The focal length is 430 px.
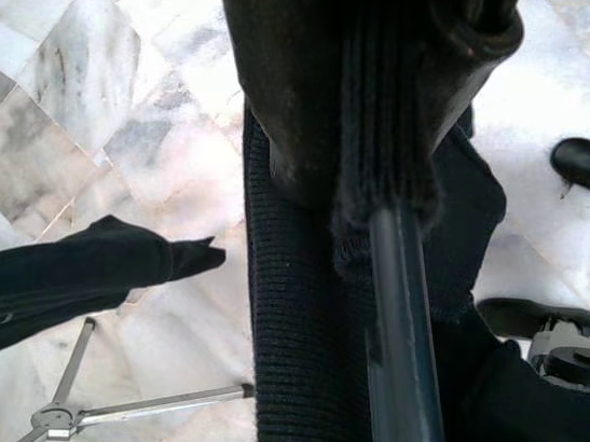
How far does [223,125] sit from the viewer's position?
912 mm

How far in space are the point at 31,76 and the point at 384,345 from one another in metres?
1.272

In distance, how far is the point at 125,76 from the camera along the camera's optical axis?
0.990 meters

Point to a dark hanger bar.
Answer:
(402, 347)

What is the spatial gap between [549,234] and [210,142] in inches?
26.18

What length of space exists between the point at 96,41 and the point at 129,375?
782 millimetres

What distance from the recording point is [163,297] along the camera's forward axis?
38.91 inches

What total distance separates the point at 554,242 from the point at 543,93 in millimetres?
244

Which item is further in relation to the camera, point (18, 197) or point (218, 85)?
point (18, 197)

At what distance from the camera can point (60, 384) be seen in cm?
83.3

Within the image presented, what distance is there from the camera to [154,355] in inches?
39.58

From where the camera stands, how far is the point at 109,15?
99.7 cm

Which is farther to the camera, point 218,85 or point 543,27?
point 218,85

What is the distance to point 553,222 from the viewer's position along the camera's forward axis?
2.249 ft

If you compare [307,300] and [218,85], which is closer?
[307,300]

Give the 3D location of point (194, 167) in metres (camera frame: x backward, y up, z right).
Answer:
(-0.941, 0.114, -0.214)

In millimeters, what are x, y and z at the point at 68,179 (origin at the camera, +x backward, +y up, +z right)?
(-1061, 99, -544)

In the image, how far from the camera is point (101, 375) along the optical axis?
1060mm
